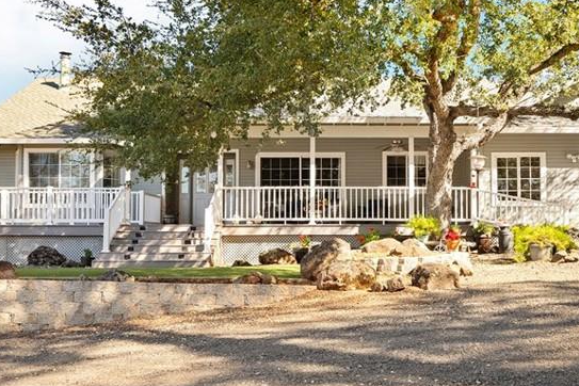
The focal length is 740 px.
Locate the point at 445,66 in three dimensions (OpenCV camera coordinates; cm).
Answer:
(253, -205, 1189)

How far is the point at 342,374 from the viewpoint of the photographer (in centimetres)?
583

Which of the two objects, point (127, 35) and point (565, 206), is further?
point (565, 206)

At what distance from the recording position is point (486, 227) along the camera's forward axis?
15761 mm

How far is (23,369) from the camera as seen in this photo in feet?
23.1

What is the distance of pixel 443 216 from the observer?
13.8m

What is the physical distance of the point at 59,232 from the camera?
58.6 feet

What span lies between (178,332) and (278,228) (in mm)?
9164

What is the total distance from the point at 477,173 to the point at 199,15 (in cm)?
788

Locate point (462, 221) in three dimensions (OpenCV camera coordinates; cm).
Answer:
(408, 67, 1726)

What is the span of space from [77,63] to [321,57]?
5.24 meters

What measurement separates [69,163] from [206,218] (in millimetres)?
5056

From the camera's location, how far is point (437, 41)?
460 inches

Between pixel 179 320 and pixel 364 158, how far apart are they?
11.2 m

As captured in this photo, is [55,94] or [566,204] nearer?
[566,204]

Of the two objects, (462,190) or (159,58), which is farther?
(462,190)

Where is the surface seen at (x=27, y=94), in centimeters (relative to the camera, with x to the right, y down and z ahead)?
(-761, -289, 2264)

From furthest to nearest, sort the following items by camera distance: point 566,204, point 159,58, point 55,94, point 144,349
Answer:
1. point 55,94
2. point 566,204
3. point 159,58
4. point 144,349

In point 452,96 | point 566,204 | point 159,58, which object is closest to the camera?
point 159,58

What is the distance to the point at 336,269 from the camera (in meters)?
10.3

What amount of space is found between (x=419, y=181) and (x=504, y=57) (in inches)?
330

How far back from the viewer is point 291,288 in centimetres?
1026

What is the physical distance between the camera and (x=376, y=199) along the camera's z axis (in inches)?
728
